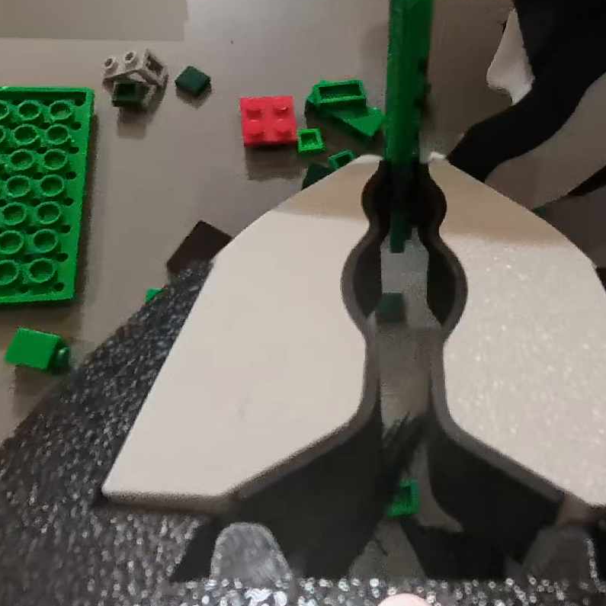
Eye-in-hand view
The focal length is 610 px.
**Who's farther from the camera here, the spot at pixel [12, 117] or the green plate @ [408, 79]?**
The spot at pixel [12, 117]

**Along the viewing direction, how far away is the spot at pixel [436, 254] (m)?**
0.098 m

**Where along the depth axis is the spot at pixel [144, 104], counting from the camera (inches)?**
7.3 in

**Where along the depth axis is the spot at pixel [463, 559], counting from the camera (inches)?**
6.2 in

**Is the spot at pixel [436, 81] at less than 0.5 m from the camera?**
Yes

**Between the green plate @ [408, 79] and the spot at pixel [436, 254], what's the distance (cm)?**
3.4 cm

